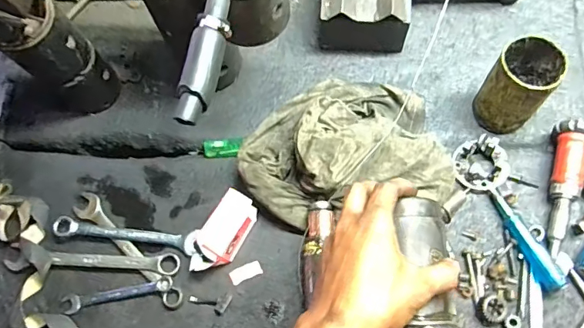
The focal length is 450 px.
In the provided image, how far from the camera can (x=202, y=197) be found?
635 millimetres

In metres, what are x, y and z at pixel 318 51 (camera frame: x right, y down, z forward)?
(0.043, -0.166, 0.692)

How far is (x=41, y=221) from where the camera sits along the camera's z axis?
0.637m

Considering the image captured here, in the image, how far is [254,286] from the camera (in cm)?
58.3

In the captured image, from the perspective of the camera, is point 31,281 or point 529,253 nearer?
point 529,253

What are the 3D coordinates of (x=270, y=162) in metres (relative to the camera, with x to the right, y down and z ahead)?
(-0.026, 0.000, 0.587)

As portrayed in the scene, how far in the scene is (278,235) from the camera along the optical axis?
1.965ft

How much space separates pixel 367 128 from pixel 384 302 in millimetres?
291

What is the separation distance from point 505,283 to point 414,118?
0.825ft

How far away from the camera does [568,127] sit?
566 mm

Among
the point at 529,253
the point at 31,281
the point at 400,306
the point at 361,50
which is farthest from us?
the point at 361,50

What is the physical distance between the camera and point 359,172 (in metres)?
0.543

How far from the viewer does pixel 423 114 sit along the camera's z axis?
0.632 meters

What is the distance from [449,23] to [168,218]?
0.503 metres

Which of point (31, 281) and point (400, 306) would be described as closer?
point (400, 306)

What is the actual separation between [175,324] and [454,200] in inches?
15.54

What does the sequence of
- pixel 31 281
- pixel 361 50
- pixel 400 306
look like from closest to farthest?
pixel 400 306, pixel 31 281, pixel 361 50

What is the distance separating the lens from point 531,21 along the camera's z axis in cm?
66.9

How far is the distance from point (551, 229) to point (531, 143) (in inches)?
5.02

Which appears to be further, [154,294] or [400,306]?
[154,294]

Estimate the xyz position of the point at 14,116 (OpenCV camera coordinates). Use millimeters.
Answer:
(-394, -65, 680)

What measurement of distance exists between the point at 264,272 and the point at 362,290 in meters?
0.288

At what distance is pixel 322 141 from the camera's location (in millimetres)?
537
